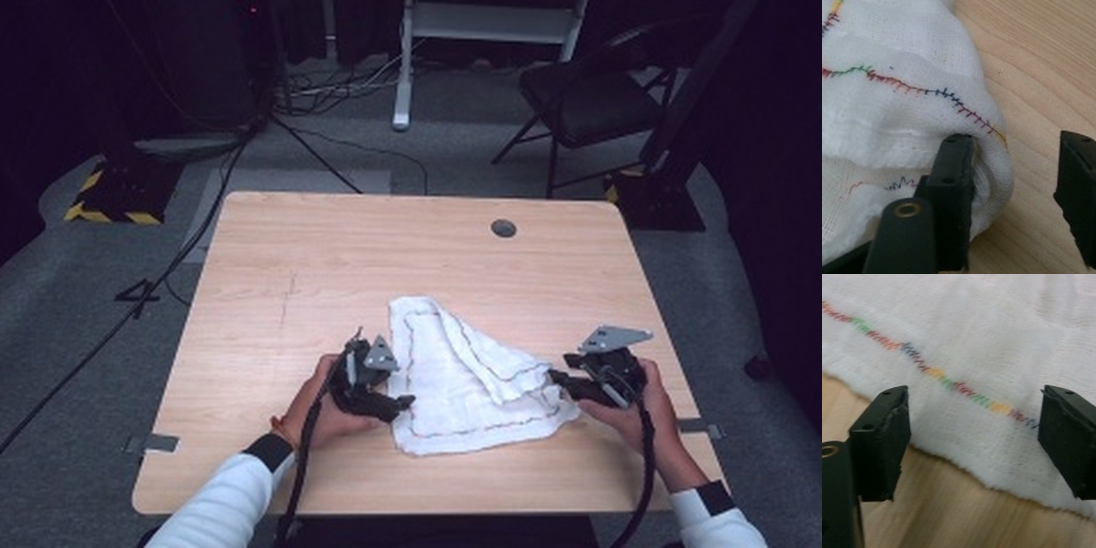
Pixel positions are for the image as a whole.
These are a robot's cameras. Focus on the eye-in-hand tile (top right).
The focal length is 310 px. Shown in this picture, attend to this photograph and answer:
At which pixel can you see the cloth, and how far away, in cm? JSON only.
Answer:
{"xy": [858, 106], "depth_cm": 10.4}

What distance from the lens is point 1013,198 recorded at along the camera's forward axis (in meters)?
0.13

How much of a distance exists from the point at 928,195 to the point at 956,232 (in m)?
0.01

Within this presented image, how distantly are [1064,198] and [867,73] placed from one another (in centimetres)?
7.7

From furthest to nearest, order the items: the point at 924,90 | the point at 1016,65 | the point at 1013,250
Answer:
the point at 1016,65, the point at 1013,250, the point at 924,90

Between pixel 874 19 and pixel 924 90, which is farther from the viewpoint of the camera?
pixel 874 19

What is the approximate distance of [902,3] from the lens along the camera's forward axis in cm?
14.5

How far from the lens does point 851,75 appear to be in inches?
4.39

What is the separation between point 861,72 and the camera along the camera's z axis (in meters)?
0.11

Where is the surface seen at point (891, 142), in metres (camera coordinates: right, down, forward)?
(-0.022, 0.002, 0.104)

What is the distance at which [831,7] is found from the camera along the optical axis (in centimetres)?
14.2

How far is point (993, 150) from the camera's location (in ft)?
0.33

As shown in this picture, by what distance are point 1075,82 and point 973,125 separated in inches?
3.24

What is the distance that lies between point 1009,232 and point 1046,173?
3.1cm

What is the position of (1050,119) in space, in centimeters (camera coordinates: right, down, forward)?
(4.4, -0.8, 14.6)

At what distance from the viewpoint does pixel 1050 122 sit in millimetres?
146

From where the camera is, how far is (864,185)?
11.1cm
